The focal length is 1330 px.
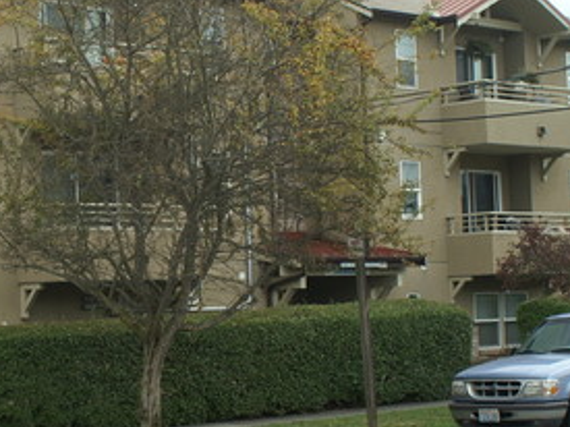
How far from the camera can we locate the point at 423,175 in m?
33.1

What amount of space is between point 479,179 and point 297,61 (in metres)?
19.7

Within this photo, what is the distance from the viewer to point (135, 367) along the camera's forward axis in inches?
821

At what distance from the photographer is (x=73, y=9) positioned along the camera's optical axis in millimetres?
16227

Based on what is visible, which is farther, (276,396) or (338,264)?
(338,264)

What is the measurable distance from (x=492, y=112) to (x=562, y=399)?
16.2m

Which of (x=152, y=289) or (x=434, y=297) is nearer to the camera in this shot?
(x=152, y=289)

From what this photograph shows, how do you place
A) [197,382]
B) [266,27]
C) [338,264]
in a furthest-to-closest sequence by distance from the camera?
[338,264] > [197,382] > [266,27]

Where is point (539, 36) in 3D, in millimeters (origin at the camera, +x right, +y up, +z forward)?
(6548, 4575, 35509)

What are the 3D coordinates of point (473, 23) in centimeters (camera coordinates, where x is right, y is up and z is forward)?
(464, 469, 3387)

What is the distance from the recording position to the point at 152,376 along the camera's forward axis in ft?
57.3

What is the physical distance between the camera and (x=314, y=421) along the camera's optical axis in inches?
856

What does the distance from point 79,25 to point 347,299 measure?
53.9 ft

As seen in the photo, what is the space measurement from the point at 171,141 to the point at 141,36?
4.36 ft

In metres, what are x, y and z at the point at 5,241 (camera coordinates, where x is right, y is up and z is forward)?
(-3.48, -0.35, 16.38)

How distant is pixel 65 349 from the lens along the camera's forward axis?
791 inches

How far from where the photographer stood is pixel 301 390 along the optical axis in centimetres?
2334

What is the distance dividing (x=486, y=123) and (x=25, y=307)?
13.2 m

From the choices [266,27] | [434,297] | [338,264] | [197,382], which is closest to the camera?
[266,27]

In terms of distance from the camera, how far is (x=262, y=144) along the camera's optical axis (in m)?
16.1

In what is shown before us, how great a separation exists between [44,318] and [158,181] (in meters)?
9.77

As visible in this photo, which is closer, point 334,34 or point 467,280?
point 334,34

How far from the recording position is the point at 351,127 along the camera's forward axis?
16.2 metres
